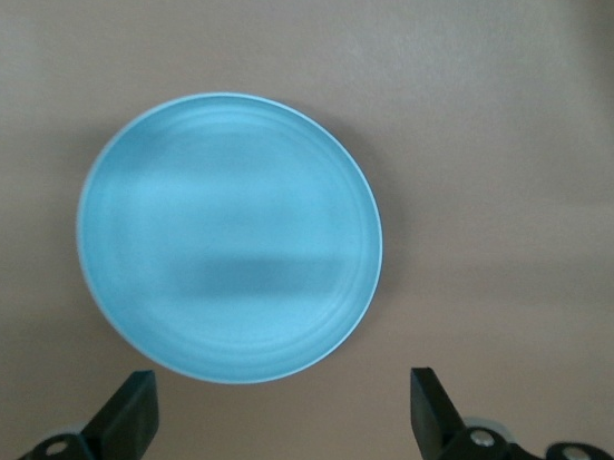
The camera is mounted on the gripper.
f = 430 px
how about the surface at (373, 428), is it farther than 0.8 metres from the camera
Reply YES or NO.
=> NO
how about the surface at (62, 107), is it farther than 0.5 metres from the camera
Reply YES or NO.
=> NO
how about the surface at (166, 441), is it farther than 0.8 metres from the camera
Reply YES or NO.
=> NO
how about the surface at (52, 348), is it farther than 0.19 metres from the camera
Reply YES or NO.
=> YES
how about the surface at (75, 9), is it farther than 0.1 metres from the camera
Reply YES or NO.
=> YES
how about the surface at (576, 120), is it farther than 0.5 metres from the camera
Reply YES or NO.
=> NO
